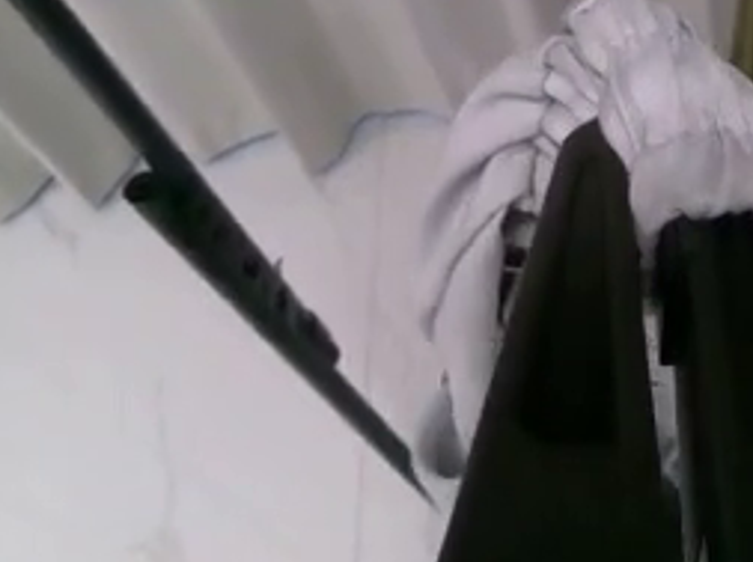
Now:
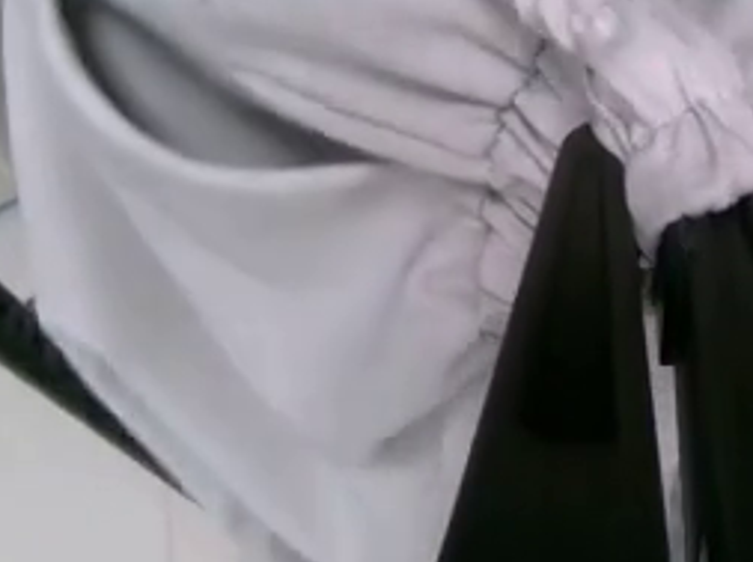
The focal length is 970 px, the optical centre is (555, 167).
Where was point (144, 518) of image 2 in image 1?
[341, 461]
